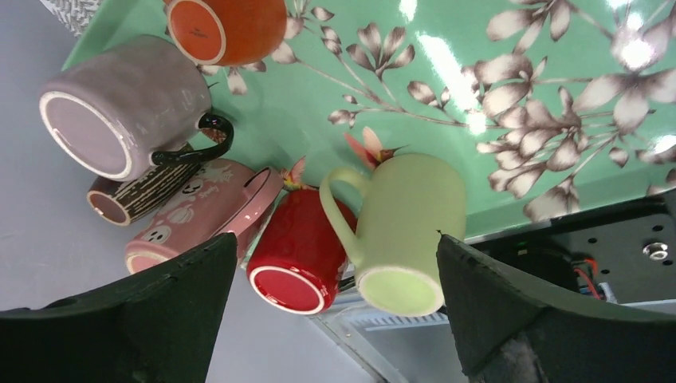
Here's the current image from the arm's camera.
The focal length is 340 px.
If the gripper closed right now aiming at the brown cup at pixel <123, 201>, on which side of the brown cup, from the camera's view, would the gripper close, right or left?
Right.
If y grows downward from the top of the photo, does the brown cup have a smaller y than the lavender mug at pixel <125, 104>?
No.
